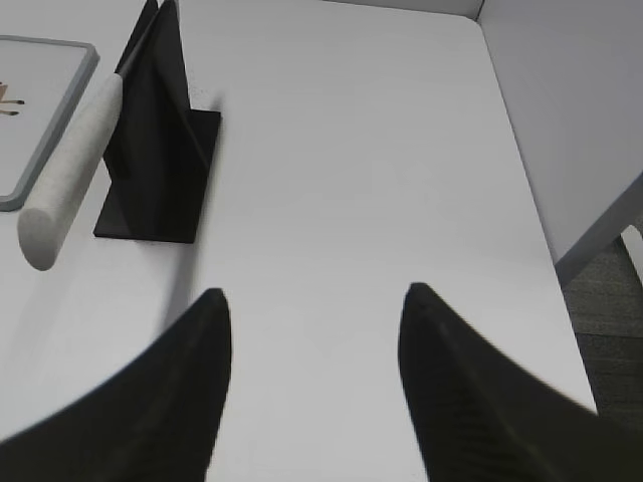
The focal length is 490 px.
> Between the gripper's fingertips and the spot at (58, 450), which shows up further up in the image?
the gripper's fingertips
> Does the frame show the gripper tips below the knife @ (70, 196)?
yes
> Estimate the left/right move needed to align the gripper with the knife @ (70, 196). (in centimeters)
11.9 left
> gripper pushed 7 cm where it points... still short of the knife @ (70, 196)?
yes
